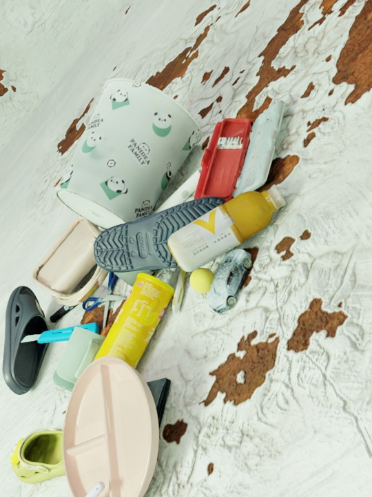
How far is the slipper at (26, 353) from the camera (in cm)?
137.7
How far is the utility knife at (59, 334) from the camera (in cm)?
126.9
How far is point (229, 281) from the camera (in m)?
0.939
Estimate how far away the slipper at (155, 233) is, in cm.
108.2
